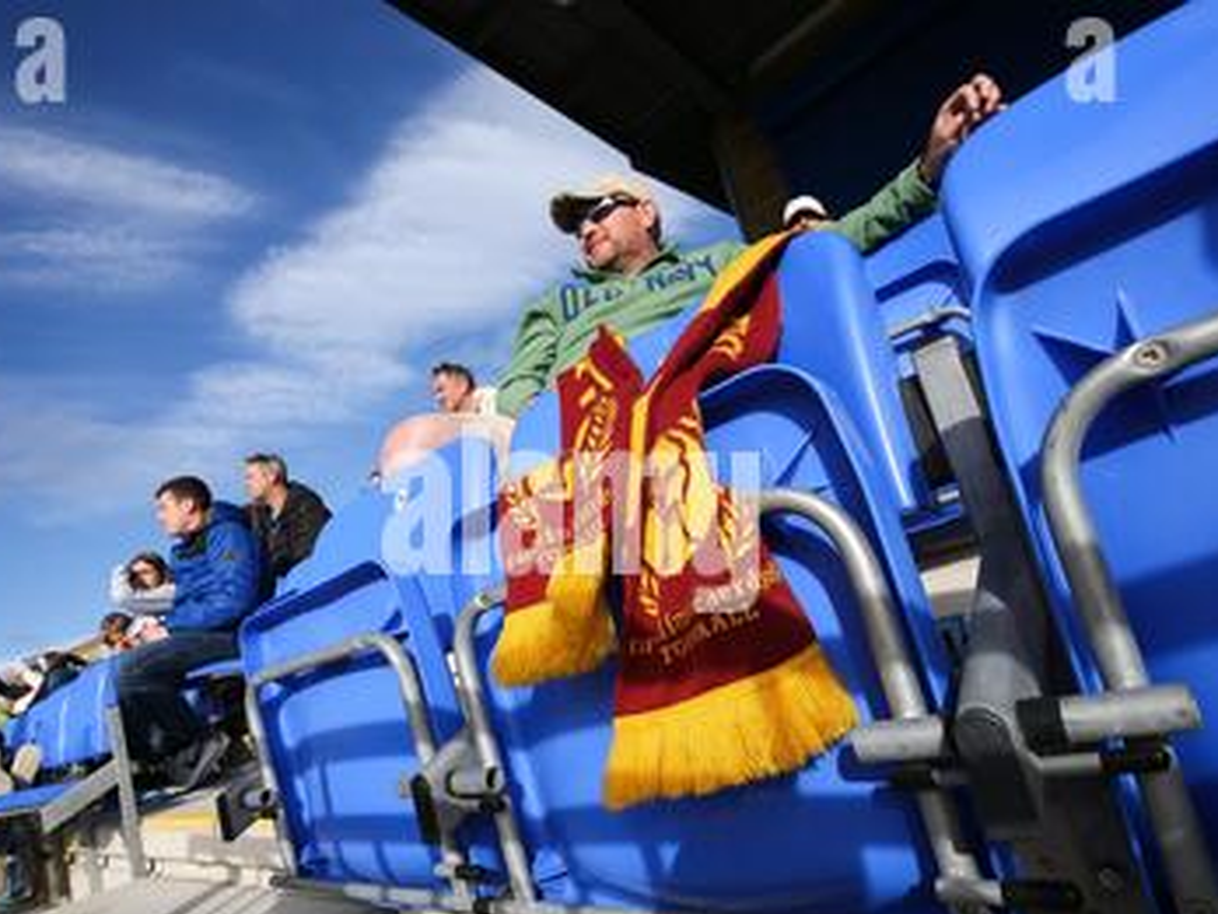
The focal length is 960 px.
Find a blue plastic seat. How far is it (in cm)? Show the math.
Position in the image: (775, 821)
Opposite edges: (698, 905), (803, 372)
Apparent size = sqrt((803 - 698)^2 + (905 - 372)^2) = 543 px
True size: about 46.4 cm
Depth = focal length * true size / apparent size = 960 * 46.4 / 543 = 82.0 cm
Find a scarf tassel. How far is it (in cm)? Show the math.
Position in the image: (729, 733)
Opposite edges: (603, 782), (848, 695)
Apparent size = sqrt((848 - 603)^2 + (782 - 695)^2) = 260 px
True size: about 20.7 cm
Depth = focal length * true size / apparent size = 960 * 20.7 / 260 = 76.4 cm
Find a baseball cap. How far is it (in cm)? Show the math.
Position in the image: (589, 197)
Opposite edges: (551, 215), (642, 183)
Apparent size = sqrt((642 - 551)^2 + (215 - 183)^2) = 96 px
True size: about 17.8 cm
Depth = focal length * true size / apparent size = 960 * 17.8 / 96 = 178.0 cm
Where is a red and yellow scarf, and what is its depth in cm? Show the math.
Position in the image: (670, 565)
Opposite edges: (607, 334), (691, 796)
Apparent size = sqrt((691 - 607)^2 + (796 - 334)^2) = 470 px
True size: about 40.0 cm
Depth = focal length * true size / apparent size = 960 * 40.0 / 470 = 81.7 cm
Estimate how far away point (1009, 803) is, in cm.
63.2
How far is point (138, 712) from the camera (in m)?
2.295
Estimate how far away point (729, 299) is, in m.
0.839
